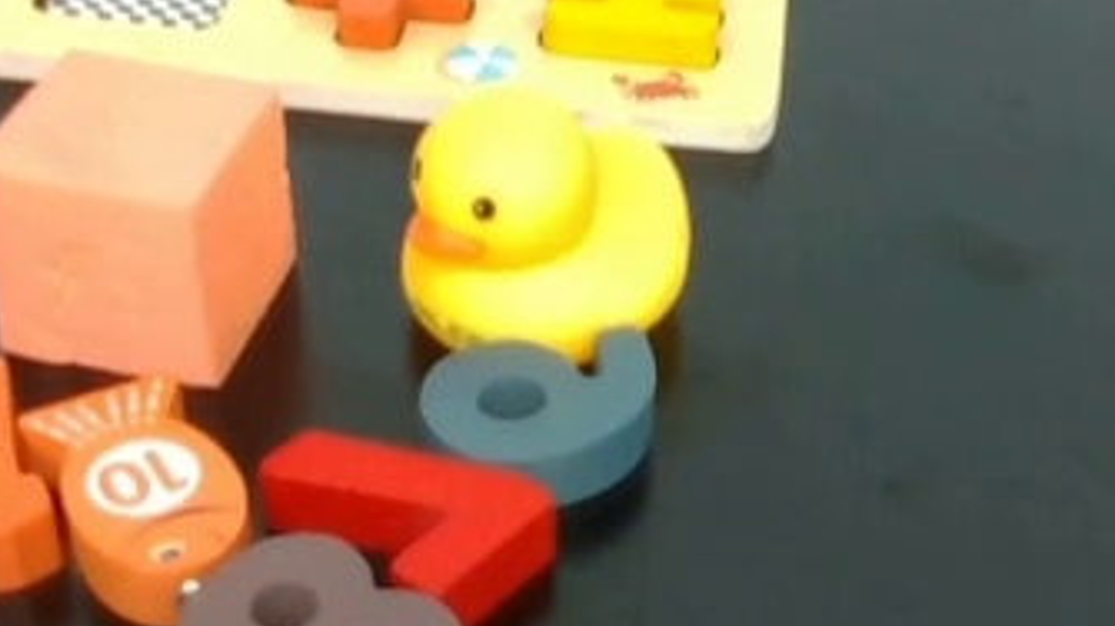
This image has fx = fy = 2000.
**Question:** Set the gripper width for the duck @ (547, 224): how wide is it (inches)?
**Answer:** ~1.6 inches

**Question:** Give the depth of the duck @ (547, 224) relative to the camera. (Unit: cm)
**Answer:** ~26.9 centimeters

